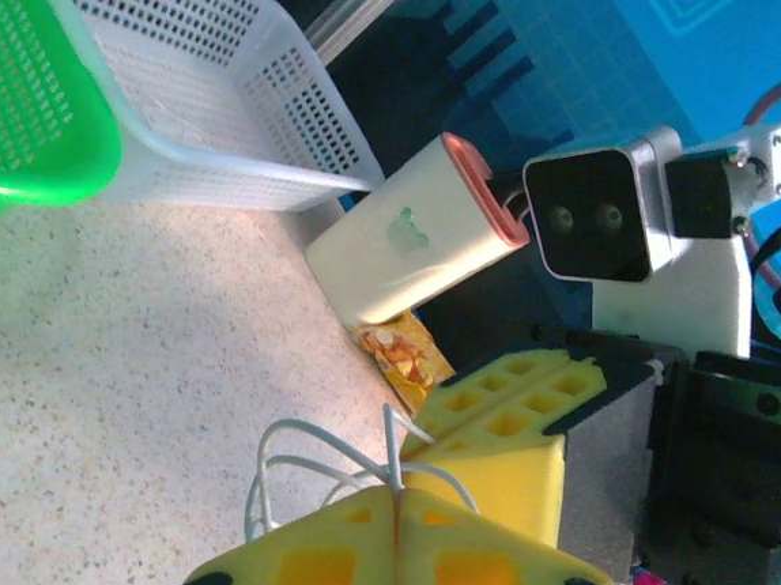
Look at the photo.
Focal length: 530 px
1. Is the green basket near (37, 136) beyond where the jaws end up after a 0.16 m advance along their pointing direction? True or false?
true
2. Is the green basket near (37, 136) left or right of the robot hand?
left
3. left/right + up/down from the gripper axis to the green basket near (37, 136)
left 0.217 m, up 0.031 m
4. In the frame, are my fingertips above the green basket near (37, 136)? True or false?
false
